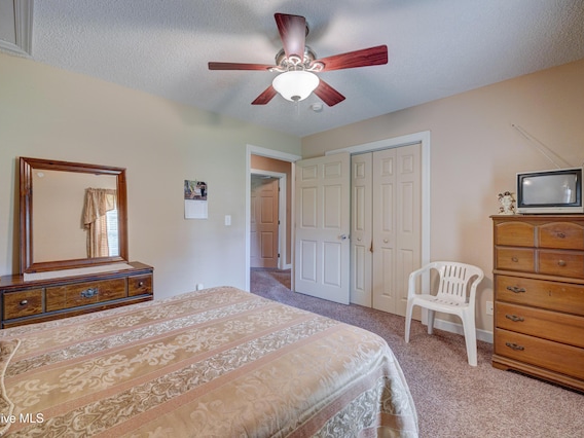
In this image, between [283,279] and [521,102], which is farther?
[283,279]

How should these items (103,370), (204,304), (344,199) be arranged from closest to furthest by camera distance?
(103,370)
(204,304)
(344,199)

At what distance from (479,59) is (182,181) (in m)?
2.92

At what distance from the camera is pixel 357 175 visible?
3709 mm

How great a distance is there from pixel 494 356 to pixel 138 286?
295 cm

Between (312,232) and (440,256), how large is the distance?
168 cm

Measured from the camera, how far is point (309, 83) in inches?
67.9

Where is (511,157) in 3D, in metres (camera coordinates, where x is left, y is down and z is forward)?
(-1.98, -0.55, 2.53)

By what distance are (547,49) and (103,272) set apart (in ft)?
12.4

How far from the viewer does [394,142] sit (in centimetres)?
325

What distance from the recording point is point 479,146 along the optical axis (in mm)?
2695

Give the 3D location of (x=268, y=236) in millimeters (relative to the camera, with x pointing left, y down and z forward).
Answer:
(551, 414, 6192)

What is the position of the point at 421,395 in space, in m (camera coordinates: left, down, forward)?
(-0.85, 1.18, 1.84)

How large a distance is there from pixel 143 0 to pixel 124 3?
13 centimetres

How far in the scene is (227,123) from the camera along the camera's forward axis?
333cm

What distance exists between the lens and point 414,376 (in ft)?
6.73

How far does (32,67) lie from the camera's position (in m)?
2.07

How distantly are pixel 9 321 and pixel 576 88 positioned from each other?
447cm

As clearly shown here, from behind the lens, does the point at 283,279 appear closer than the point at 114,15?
No

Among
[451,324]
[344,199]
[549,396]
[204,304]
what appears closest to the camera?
[204,304]

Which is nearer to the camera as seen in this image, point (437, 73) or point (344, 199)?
point (437, 73)

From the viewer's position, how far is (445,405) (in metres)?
1.74

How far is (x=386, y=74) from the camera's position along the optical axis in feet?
7.79
